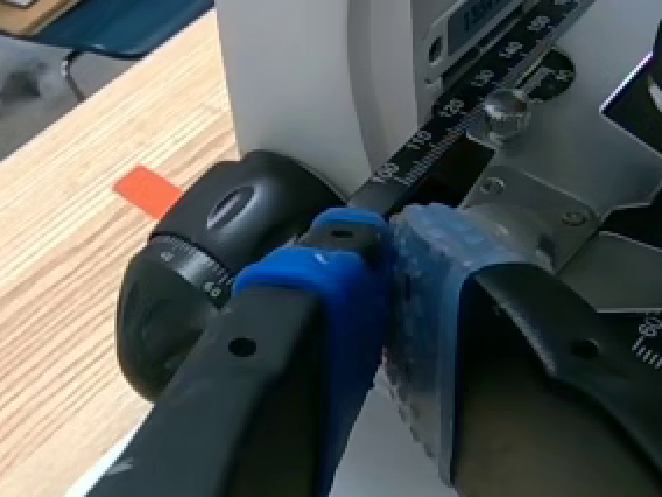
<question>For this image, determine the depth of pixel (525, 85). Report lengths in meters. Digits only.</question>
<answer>0.168</answer>
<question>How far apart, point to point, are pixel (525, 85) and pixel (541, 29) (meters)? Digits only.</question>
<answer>0.016</answer>
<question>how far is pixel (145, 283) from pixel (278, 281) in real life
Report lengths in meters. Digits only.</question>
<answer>0.106</answer>
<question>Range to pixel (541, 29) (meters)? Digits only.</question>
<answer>0.177</answer>
